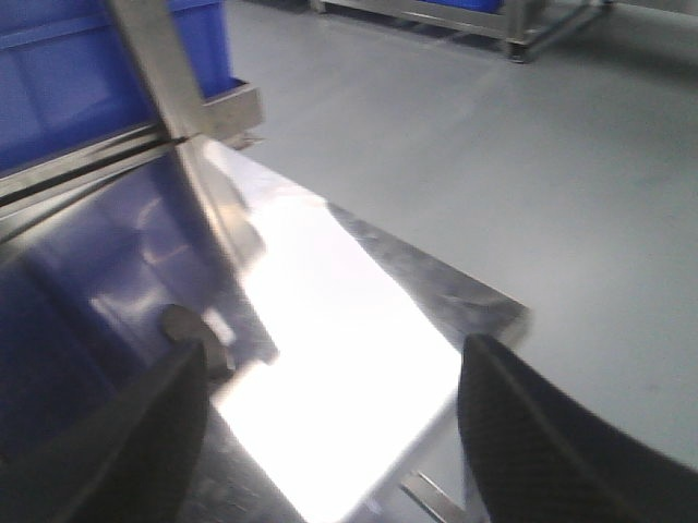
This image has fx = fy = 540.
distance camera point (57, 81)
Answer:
About 74.1 cm.
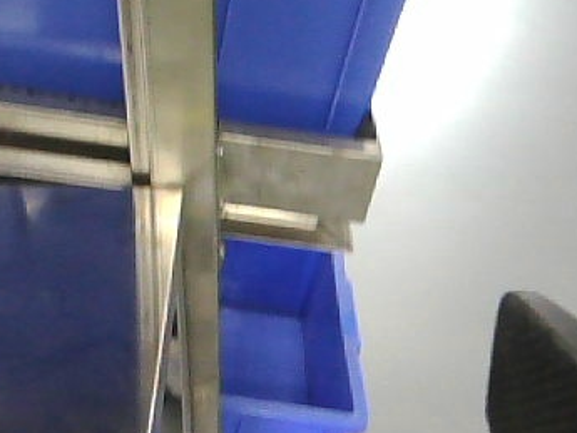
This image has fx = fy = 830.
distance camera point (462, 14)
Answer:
About 273.6 cm.
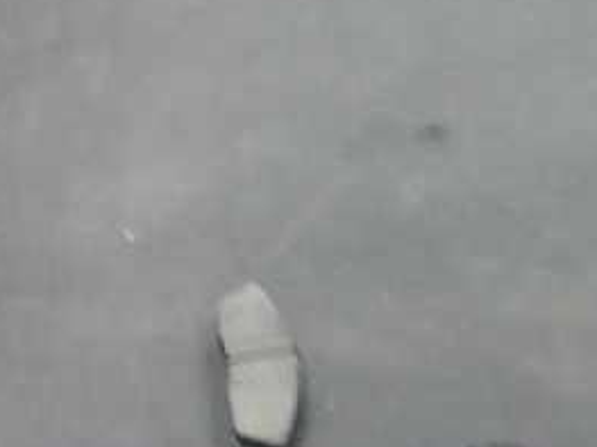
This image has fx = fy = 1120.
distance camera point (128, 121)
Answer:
About 70.0 cm.
